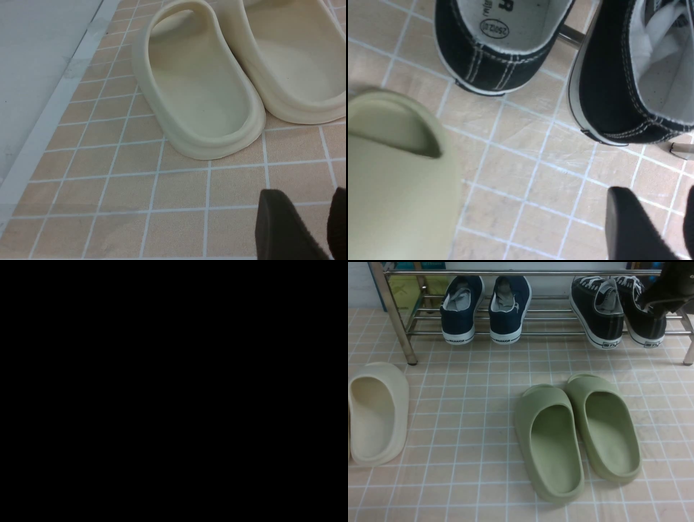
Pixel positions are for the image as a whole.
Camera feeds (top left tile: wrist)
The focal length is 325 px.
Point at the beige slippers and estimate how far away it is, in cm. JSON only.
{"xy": [254, 72], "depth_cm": 28.9}
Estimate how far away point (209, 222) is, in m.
0.24
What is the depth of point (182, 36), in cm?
34.5
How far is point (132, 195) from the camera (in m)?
0.27
